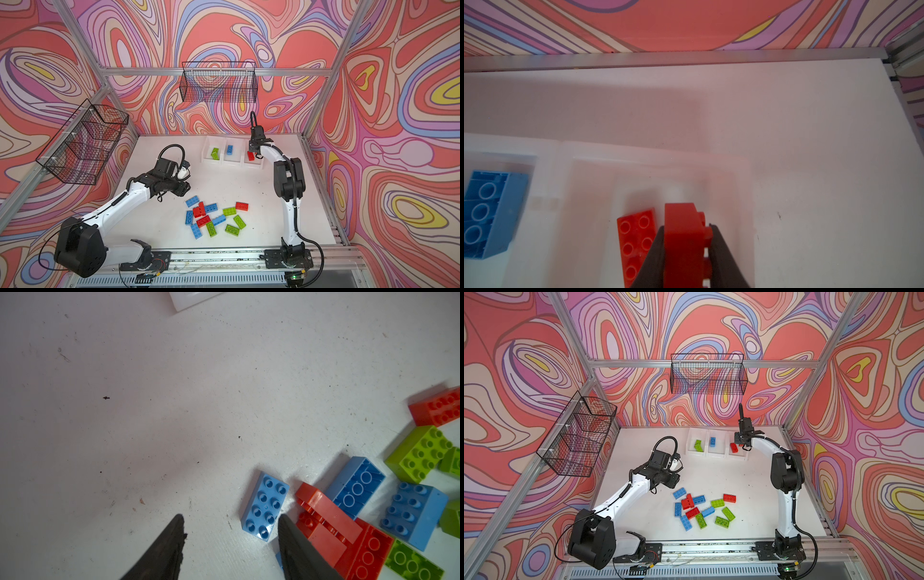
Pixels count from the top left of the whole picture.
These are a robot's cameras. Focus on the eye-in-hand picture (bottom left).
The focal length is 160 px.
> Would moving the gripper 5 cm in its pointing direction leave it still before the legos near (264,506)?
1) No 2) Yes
2)
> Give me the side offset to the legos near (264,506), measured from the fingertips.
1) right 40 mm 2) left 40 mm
1)
